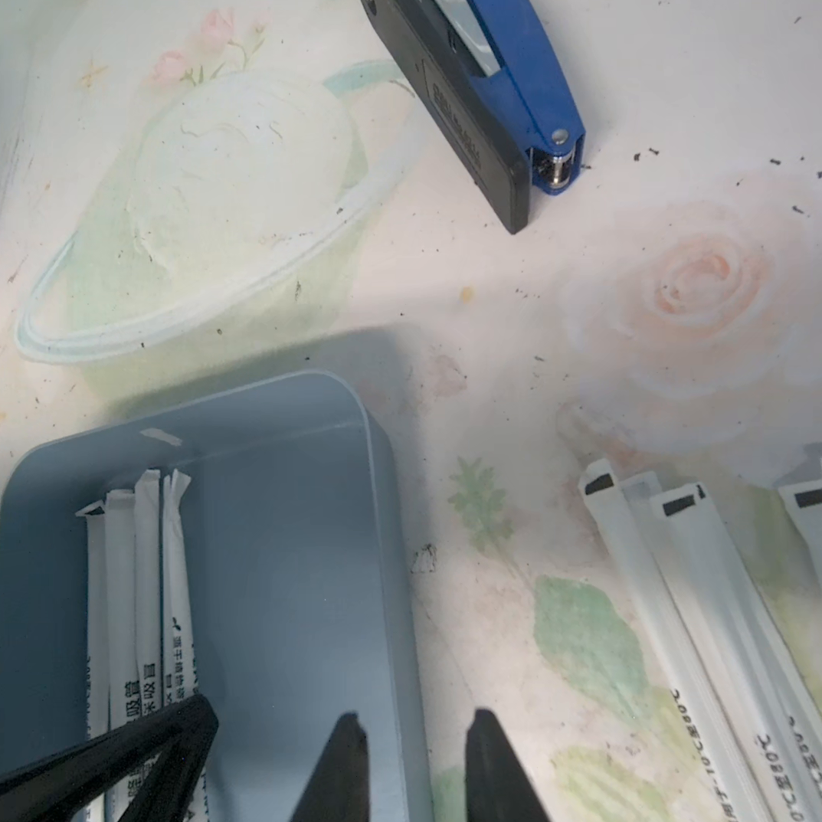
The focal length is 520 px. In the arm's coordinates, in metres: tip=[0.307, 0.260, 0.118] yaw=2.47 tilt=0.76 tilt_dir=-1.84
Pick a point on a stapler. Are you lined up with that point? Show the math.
Stapler: at (450, 13)
Spot straight below the gripper: (505, 647)
Offset right in the image ≈ -0.009 m
Offset up in the image ≈ 0.246 m
Image right, in the arm's axes = (cos(yaw), sin(yaw)) = (cos(2.47), sin(2.47)) = (-0.783, 0.622)
Image up, in the arm's axes = (-sin(yaw), cos(yaw)) = (-0.622, -0.783)
Move = offset right * image right + offset up * image up = -0.009 * (-0.783, 0.622) + 0.246 * (-0.622, -0.783) = (-0.146, -0.198) m
New position = tip + move = (0.307, 0.260) + (-0.146, -0.198) = (0.161, 0.062) m
Length of the move = sqrt((-0.146)^2 + (-0.198)^2) = 0.246 m
Lined up (within 0.02 m)? 0.246 >= 0.02, so no
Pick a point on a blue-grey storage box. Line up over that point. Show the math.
Blue-grey storage box: at (291, 518)
Spot straight below the gripper: (505, 647)
Offset right in the image ≈ -0.093 m
Offset up in the image ≈ 0.048 m
Image right, in the arm's axes = (cos(yaw), sin(yaw)) = (cos(2.47), sin(2.47)) = (-0.783, 0.622)
Image up, in the arm's axes = (-sin(yaw), cos(yaw)) = (-0.622, -0.783)
Move = offset right * image right + offset up * image up = -0.093 * (-0.783, 0.622) + 0.048 * (-0.622, -0.783) = (0.043, -0.095) m
New position = tip + move = (0.307, 0.260) + (0.043, -0.095) = (0.350, 0.165) m
Length of the move = sqrt(0.043^2 + (-0.095)^2) = 0.104 m
Lined up already (within 0.02 m)? 0.104 >= 0.02, so no
